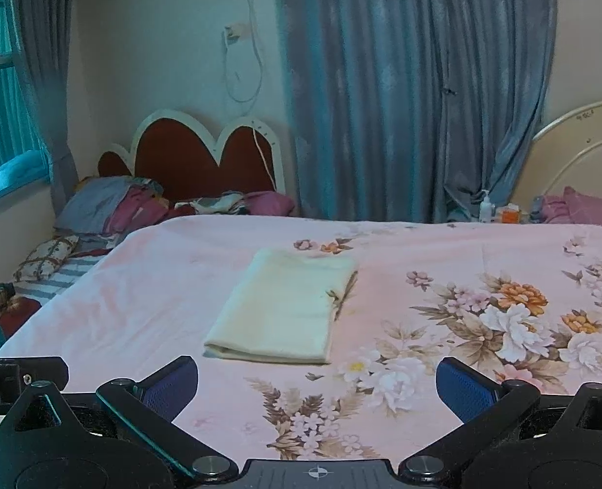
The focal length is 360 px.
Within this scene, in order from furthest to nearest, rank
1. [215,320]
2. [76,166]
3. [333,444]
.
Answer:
[76,166]
[215,320]
[333,444]

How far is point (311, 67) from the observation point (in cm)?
169.7

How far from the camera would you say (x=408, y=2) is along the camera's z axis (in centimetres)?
140.4

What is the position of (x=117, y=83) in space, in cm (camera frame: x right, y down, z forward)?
(-124.9, -111.3, 208.3)

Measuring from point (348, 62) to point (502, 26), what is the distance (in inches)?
31.86

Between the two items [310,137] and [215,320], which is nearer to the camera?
[215,320]

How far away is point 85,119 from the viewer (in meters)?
2.19

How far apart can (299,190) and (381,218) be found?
47.2 centimetres

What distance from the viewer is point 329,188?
1918 mm

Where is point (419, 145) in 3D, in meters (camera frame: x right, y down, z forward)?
(0.575, -0.494, 1.682)

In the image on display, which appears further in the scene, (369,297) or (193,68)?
(193,68)

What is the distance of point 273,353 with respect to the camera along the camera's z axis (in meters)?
0.47

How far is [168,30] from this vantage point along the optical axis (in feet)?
6.11

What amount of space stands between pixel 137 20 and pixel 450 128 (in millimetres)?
2022

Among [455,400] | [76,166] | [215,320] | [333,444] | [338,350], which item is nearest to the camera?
[455,400]

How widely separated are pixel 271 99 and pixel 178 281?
1480mm

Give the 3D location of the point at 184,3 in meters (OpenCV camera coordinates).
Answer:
(-0.712, -1.464, 1.772)

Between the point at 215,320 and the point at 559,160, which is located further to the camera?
the point at 559,160

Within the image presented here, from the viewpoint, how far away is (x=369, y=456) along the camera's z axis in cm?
32.4

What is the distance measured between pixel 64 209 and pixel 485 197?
239.2 centimetres

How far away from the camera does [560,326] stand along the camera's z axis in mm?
453

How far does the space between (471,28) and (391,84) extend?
0.52 metres

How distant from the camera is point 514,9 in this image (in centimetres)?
129.3
